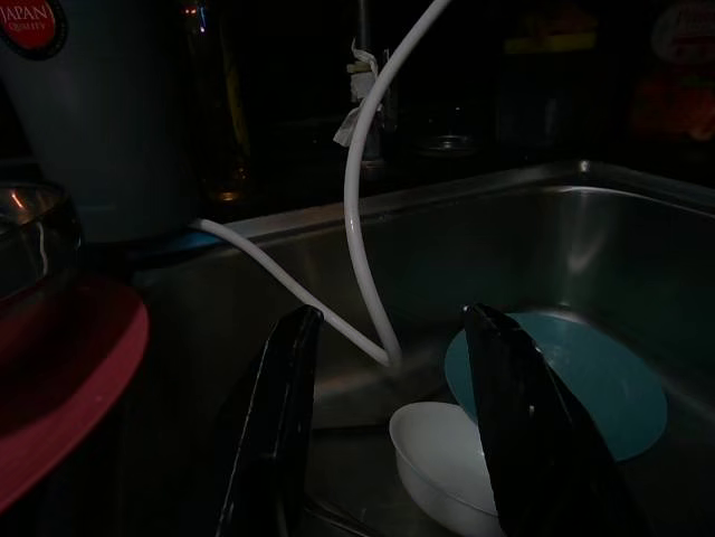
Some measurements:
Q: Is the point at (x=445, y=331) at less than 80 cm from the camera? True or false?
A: true
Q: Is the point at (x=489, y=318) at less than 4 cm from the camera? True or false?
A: false
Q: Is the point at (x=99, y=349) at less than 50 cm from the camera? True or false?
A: true
